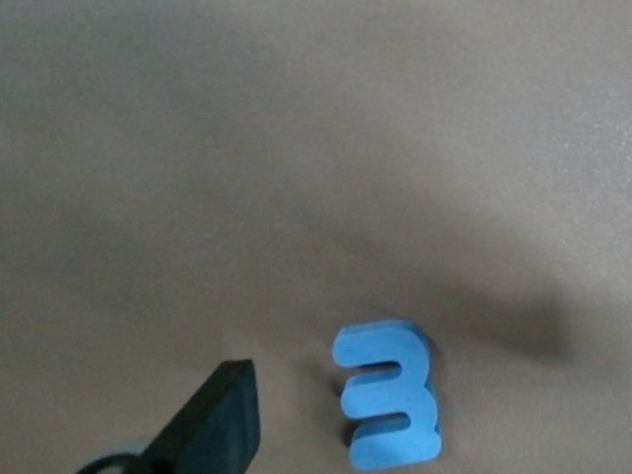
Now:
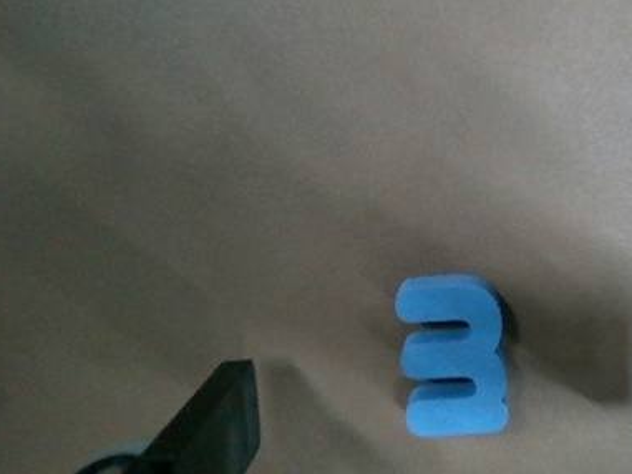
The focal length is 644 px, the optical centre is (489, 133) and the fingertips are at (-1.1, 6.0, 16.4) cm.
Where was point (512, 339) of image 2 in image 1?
[440, 373]
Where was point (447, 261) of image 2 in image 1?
[378, 302]
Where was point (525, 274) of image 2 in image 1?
[454, 302]
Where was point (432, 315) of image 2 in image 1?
[366, 358]
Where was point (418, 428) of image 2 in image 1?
[362, 463]
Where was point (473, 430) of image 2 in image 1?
[411, 459]
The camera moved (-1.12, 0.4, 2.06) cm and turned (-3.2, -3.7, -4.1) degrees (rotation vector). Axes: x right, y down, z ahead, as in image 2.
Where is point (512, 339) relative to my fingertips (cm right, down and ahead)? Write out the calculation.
Match in image 1: (440, 373)
Lens distortion: small
Without the rotation = (440, 373) rotated by (3.2, 3.7, 4.1) degrees = (467, 330)
Parallax in x = 467 − 512 = -45 px
Pixels from centre = 467 − 489 = -22 px
Depth = (focal length × move right − pixels from centre × move ahead) / parallax = (644 × (-1.12) − (-22) × 2.06) / (-45) = (-721.28 − (-45.32)) / (-45) = -675.96 / (-45) = 15.0 cm
Right of the camera = (x − centre x) × depth / focal length = (512 − 489) × 15.0 / 644 = 0.5 cm
Down from the camera = (y − centre y) × depth / focal length = (339 − 133) × 15.0 / 644 = 4.8 cm
From the fingertips = (right, down, depth) − fingertips = (0.5, 4.8, 15.0) − (-1.1, 6.0, 16.4) = (1.6, -1.2, -1.4) cm
If I closed now, would that point be between the fingertips? maybe
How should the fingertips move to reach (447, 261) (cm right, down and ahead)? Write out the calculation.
Match in image 1: (378, 302)
Lens distortion: small
Without the rotation = (378, 302) rotated by (3.2, 3.7, 4.1) degrees = (411, 256)
Parallax in x = 411 − 447 = -36 px
Pixels from centre = 411 − 489 = -78 px
Depth = (focal length × move right − pixels from centre × move ahead) / parallax = (644 × (-1.12) − (-78) × 2.06) / (-36) = (-721.28 − (-160.68)) / (-36) = -560.6 / (-36) = 15.6 cm
Right of the camera = (x − centre x) × depth / focal length = (447 − 489) × 15.6 / 644 = -1.0 cm
Down from the camera = (y − centre y) × depth / focal length = (261 − 133) × 15.6 / 644 = 3.1 cm
From the fingertips = (right, down, depth) − fingertips = (-1.0, 3.1, 15.6) − (-1.1, 6.0, 16.4) = (0.1, -2.9, -0.8) cm
If I closed now, would that point be between the fingertips? no
